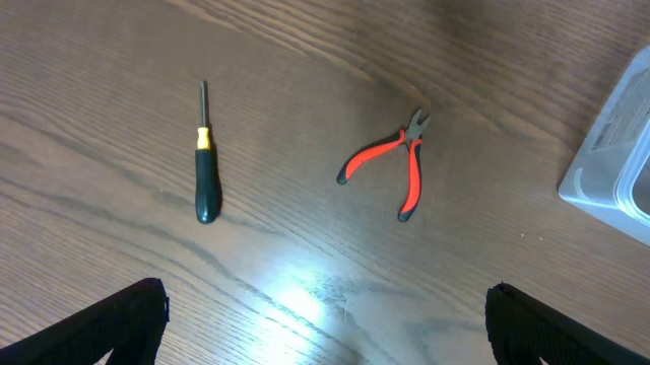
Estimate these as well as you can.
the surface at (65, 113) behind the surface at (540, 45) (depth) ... 50 millimeters
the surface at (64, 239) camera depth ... 368 millimeters
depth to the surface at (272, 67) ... 349 millimeters
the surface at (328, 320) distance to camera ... 337 millimeters
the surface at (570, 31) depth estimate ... 319 millimeters
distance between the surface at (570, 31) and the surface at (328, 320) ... 374 millimeters
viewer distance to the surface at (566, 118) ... 318 millimeters
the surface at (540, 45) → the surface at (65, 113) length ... 514 millimeters
